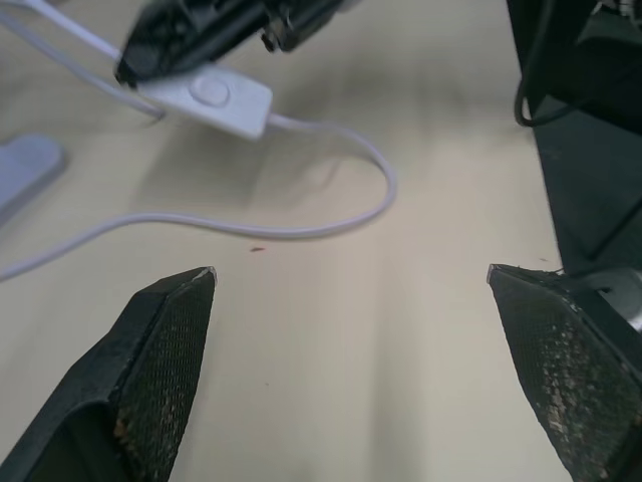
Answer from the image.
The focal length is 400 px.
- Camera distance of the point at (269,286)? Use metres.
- About 0.198 metres from the camera.
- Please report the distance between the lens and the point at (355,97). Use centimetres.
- The depth is 30.8 centimetres.
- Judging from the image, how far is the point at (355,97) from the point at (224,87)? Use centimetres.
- roughly 15.9 centimetres
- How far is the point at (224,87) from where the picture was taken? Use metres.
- 0.172 metres or so.
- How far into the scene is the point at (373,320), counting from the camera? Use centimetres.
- Roughly 18.8 centimetres from the viewpoint.
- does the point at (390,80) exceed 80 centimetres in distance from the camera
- no
